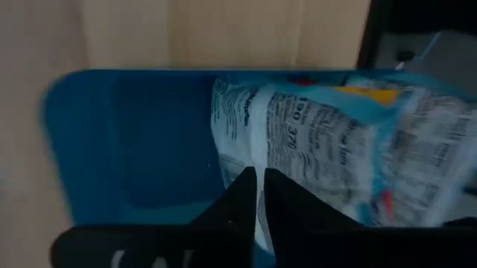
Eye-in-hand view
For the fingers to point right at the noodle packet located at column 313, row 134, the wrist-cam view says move up.
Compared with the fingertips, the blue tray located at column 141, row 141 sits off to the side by 79 millimetres to the left.
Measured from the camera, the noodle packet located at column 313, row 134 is 112 millimetres away.
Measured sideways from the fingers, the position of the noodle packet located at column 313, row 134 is 24 millimetres to the right.
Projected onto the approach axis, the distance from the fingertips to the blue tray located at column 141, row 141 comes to 61 millimetres.
